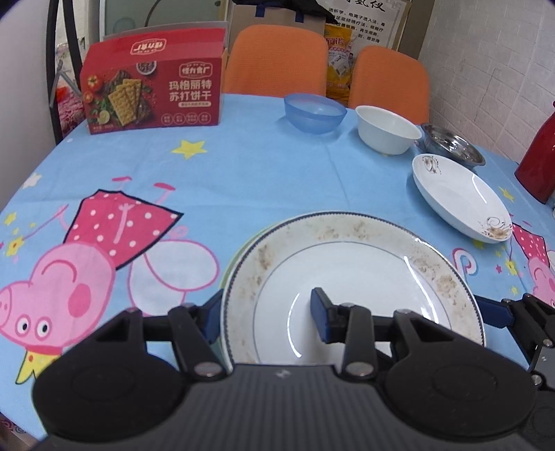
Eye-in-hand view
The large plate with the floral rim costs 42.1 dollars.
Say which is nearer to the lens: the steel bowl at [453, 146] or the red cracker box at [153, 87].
the red cracker box
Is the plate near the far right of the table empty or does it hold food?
That plate is empty.
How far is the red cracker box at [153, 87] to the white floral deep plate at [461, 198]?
48.6 centimeters
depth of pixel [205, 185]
26.1 centimeters
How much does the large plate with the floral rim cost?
42.1 dollars
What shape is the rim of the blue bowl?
The rim of the blue bowl is round.
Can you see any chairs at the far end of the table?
Yes, you can.
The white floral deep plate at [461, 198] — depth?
32.9 centimeters
